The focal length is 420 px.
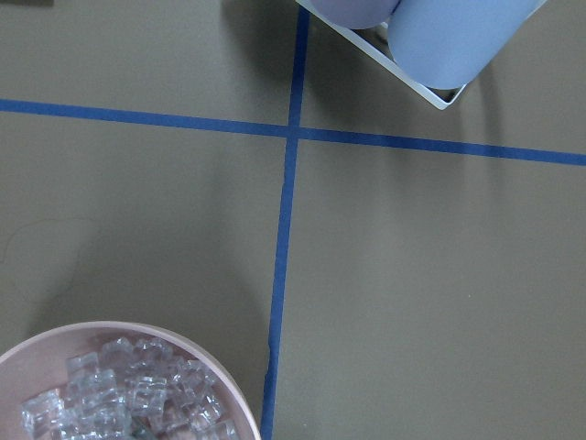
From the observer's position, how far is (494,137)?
0.371m

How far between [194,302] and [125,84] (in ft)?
0.634

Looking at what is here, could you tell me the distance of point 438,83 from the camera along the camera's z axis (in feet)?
0.994

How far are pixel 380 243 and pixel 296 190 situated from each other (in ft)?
0.280

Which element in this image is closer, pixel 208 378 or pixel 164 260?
pixel 208 378

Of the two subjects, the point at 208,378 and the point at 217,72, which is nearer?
the point at 208,378

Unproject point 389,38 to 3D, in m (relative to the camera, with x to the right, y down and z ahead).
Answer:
(0.069, -0.130, 0.307)

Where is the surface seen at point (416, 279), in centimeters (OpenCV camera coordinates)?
(10.4, 5.2, 36.3)

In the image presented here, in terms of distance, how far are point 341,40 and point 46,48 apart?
0.828ft

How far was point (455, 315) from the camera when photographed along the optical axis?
0.362m

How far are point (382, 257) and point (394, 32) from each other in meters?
0.176

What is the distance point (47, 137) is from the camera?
1.167 ft

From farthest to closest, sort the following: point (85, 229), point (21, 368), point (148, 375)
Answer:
point (85, 229), point (148, 375), point (21, 368)

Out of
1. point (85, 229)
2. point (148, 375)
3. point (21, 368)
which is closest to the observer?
point (21, 368)

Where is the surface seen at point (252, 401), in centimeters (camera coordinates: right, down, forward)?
(-3.5, 15.1, 35.2)

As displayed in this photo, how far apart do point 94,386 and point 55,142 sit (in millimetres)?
200

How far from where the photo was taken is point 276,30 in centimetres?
36.8

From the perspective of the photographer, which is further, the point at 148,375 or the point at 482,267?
the point at 482,267

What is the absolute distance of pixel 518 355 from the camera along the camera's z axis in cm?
36.3

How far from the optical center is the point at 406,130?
368 millimetres

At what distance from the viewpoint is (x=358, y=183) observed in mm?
364

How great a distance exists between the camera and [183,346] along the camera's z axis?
258mm

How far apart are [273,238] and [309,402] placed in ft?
0.460
